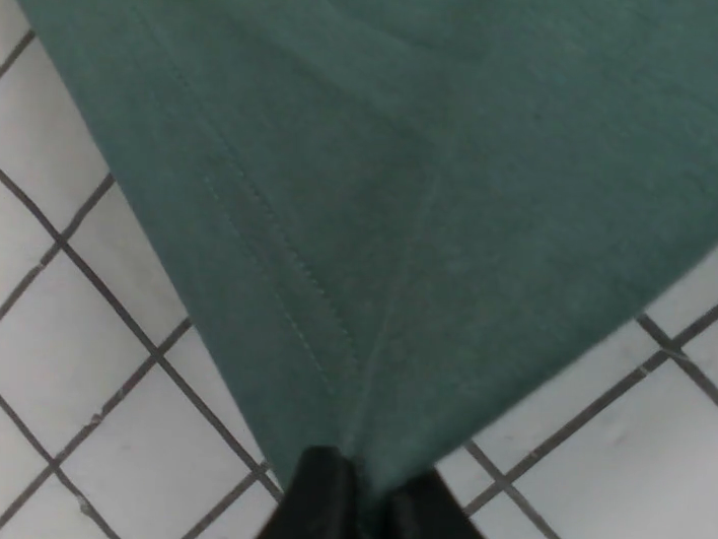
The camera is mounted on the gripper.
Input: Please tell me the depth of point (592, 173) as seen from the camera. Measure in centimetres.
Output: I'd estimate 17.7cm.
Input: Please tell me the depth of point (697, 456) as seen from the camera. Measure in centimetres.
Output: I'd estimate 19.5cm.
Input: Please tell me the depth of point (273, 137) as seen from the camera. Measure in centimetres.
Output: I'd estimate 20.5cm.
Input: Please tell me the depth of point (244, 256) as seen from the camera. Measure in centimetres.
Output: I'd estimate 21.0cm.
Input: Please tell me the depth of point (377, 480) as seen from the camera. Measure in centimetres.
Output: I'd estimate 10.5cm.
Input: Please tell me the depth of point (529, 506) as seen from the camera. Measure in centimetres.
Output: I'd estimate 20.9cm.
